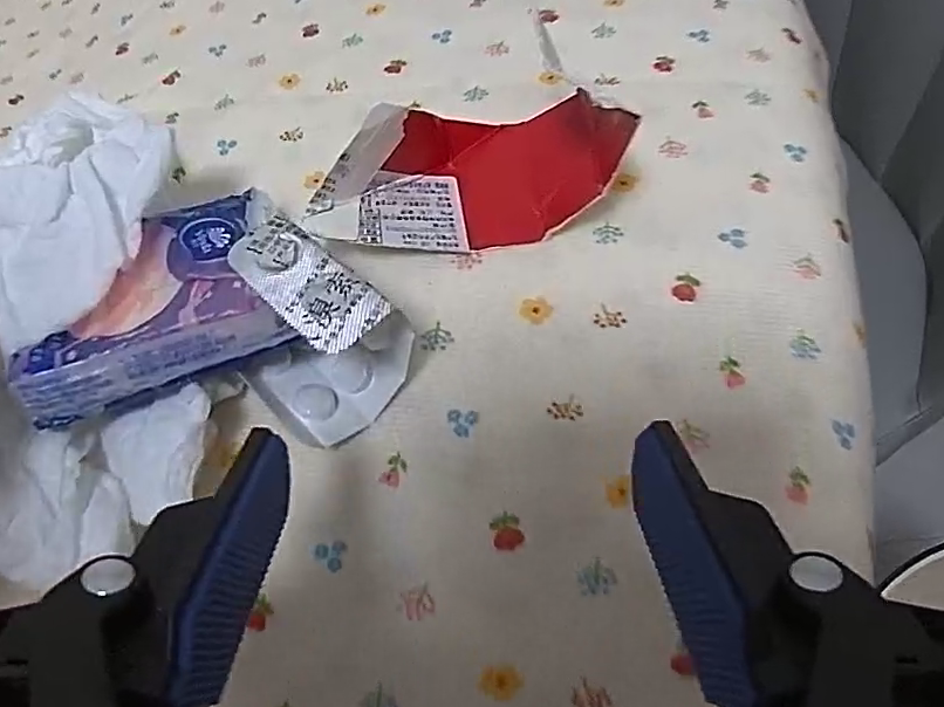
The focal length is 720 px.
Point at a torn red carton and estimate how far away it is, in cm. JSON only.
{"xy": [421, 179], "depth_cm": 20.2}
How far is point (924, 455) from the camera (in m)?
0.795
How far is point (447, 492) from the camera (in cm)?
15.1
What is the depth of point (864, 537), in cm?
13.2
